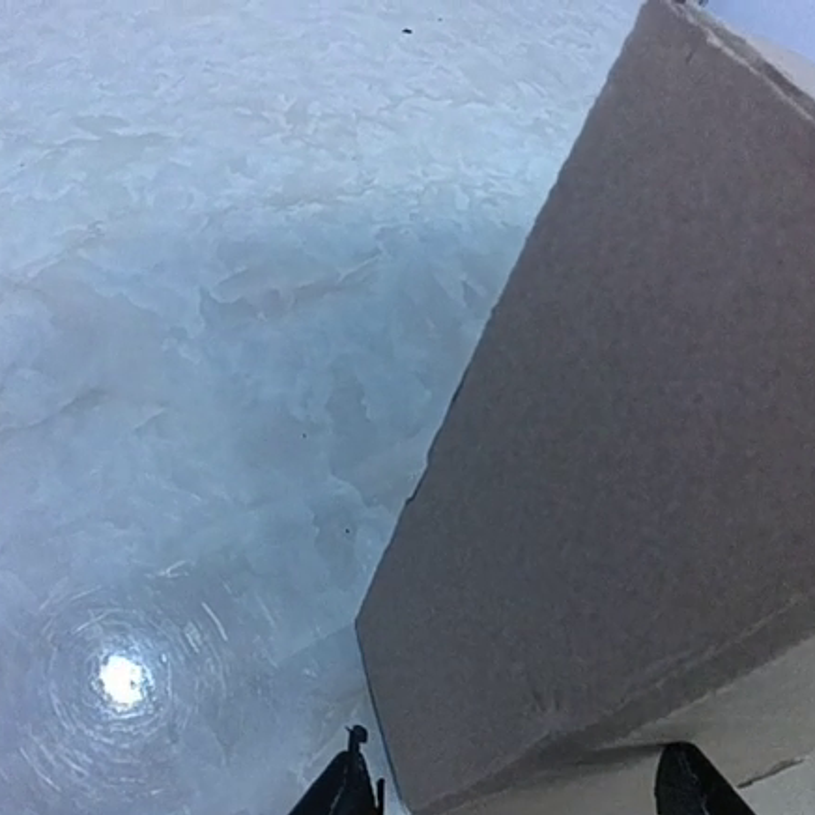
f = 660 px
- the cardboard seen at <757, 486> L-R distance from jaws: Right 2.2cm
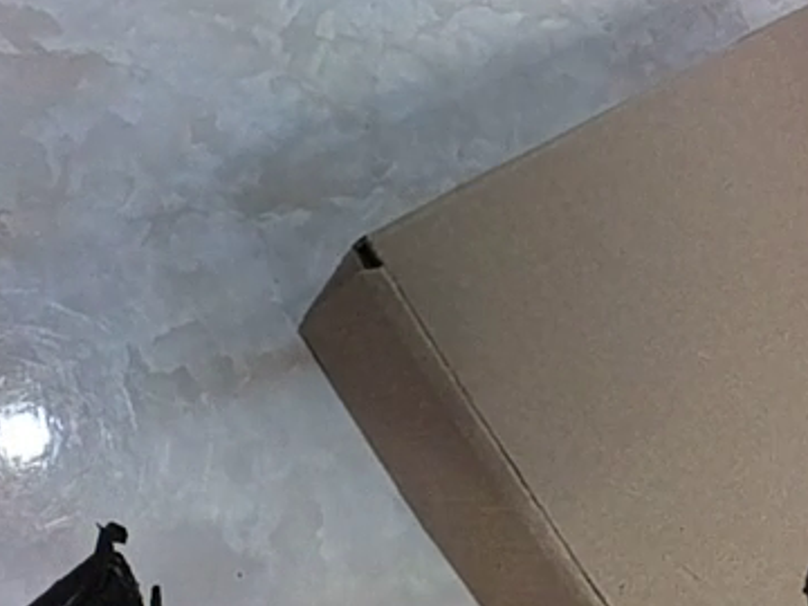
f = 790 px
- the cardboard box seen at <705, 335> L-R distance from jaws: Right 6.7cm
